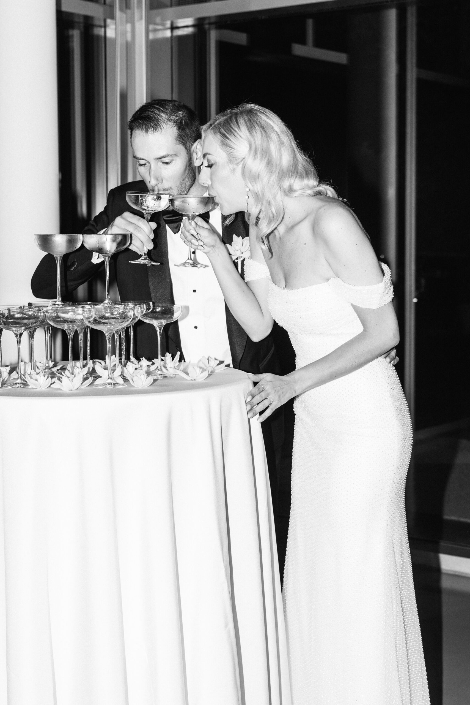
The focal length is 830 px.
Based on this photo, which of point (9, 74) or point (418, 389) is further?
point (418, 389)

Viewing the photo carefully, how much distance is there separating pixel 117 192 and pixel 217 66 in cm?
267

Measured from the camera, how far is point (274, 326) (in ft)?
16.9

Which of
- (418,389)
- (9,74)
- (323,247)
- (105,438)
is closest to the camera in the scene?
(105,438)

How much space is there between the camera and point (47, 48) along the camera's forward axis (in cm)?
338

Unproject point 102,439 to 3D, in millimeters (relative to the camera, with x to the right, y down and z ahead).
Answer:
(-286, 189, 1805)

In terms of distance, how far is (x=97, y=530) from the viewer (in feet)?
5.96

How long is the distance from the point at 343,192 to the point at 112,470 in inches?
136

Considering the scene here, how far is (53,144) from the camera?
342cm

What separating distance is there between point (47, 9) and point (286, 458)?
3.49 m

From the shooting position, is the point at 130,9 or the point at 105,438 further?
the point at 130,9

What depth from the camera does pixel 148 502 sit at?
6.03 feet

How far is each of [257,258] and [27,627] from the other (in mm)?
1257

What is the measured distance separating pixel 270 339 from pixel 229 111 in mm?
792

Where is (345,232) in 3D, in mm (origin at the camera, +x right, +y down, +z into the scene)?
(282, -305, 2119)

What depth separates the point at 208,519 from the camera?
1.92 meters

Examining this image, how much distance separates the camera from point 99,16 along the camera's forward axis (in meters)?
5.28

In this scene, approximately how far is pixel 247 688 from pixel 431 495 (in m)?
3.25

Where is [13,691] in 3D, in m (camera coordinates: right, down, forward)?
(-0.48, 0.74, 1.81)

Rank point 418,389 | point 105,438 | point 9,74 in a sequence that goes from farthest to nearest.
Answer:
point 418,389
point 9,74
point 105,438

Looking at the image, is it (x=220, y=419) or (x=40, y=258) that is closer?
(x=220, y=419)

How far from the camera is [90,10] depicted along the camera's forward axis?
5250 mm

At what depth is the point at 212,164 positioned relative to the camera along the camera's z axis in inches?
90.4
